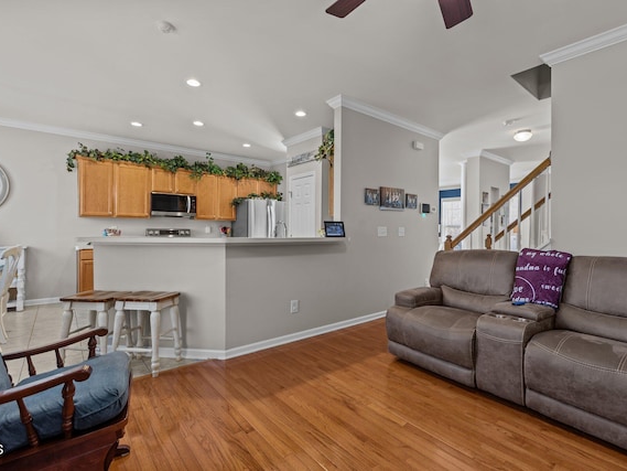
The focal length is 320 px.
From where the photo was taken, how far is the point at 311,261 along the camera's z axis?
354cm

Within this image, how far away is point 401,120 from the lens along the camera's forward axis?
441cm

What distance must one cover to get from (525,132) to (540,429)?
4.33m

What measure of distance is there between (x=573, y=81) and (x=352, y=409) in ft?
10.9

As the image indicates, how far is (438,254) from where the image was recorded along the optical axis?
327 centimetres

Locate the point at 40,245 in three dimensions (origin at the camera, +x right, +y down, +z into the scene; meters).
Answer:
(-4.12, 0.15, 4.88)

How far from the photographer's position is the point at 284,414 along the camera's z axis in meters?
2.03

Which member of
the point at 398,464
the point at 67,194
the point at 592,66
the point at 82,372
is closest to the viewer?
the point at 82,372

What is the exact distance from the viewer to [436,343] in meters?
2.41

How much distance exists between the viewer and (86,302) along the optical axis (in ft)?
8.28

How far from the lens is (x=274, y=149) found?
240 inches

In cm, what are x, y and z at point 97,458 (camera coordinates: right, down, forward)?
(-82, 84, 122)

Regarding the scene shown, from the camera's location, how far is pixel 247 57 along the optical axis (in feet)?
9.58

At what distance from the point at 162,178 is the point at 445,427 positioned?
564 centimetres

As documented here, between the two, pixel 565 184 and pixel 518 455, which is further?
pixel 565 184

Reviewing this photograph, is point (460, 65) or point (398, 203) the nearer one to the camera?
point (460, 65)

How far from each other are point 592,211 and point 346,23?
258 centimetres

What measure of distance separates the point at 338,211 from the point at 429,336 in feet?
6.09

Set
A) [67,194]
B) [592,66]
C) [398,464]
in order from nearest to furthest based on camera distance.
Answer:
1. [398,464]
2. [592,66]
3. [67,194]

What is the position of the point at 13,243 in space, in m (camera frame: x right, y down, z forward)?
(-4.34, 0.11, 4.70)

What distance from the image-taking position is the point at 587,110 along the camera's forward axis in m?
2.70

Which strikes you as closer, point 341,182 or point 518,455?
point 518,455

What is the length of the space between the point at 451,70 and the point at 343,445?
332 centimetres
